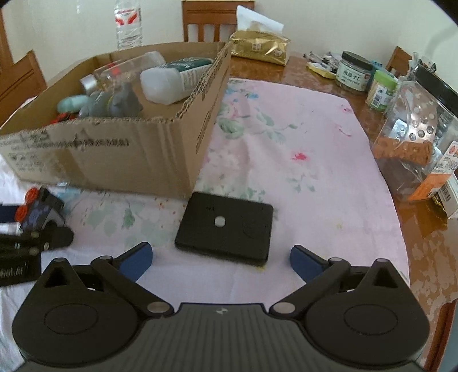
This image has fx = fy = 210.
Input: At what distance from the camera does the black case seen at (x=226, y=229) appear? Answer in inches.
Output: Approximately 6.0 in.
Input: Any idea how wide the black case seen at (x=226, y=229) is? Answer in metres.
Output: Close to 0.066 m.
